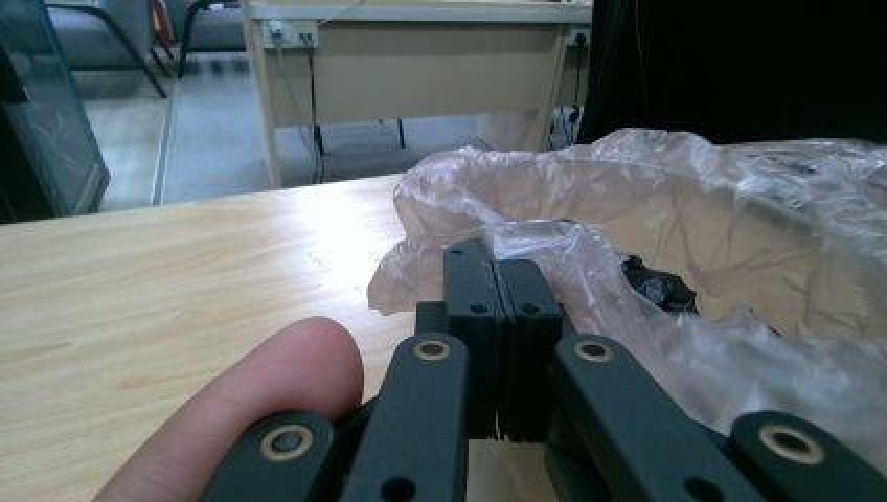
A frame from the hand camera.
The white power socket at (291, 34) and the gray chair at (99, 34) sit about 1.800m from each other.
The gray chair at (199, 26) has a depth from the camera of 3.073m.
